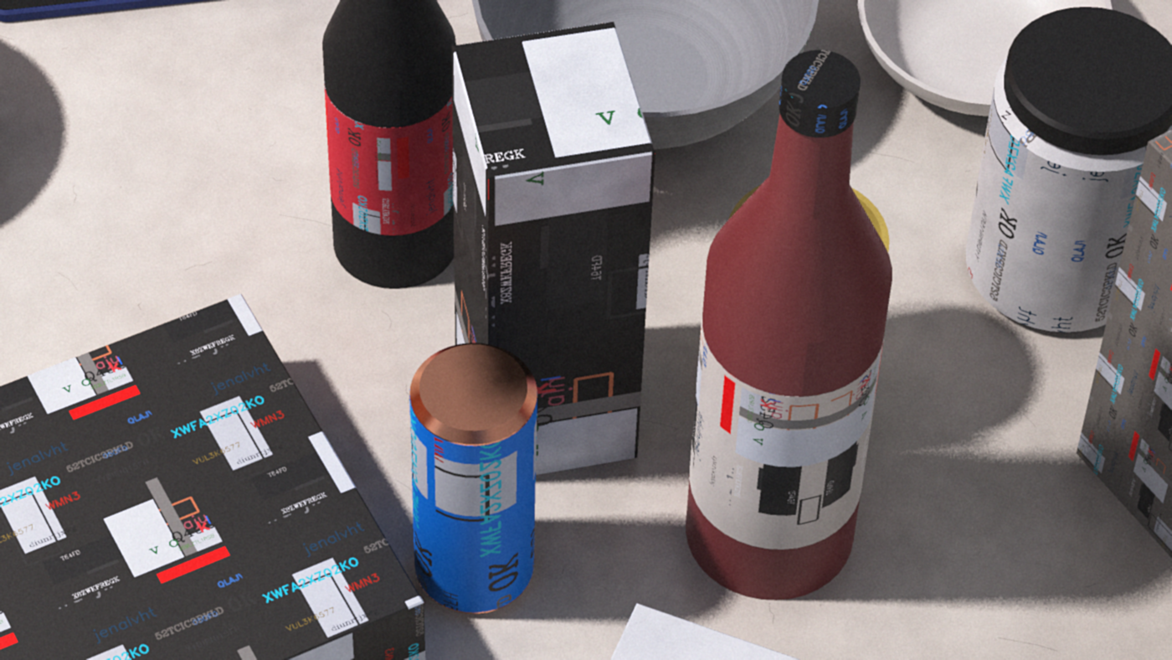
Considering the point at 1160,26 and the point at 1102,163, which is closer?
the point at 1102,163

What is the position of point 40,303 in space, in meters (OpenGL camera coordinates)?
(-0.257, 0.012, -1.608)

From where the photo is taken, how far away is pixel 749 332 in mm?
1373

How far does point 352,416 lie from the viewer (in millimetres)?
1571

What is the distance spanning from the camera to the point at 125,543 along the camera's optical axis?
146.0 centimetres

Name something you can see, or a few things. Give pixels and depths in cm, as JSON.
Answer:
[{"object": "jar", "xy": [1066, 164], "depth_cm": 151.4}, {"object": "can", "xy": [473, 476], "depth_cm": 141.9}]

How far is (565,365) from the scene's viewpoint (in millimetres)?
1492

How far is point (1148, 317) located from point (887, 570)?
0.17 meters

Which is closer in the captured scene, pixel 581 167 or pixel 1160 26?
pixel 581 167

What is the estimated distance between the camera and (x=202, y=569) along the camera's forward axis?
145.3cm

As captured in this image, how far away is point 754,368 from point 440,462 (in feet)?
0.45

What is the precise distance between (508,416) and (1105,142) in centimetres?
30.2

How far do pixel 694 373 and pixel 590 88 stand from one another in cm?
22.0

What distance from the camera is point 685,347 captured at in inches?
63.01

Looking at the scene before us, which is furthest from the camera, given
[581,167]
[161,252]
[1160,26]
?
[1160,26]

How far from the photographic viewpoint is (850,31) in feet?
5.67

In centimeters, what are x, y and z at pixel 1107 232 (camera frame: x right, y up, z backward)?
(23.7, 4.4, -154.8)

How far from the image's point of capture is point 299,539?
1463 mm
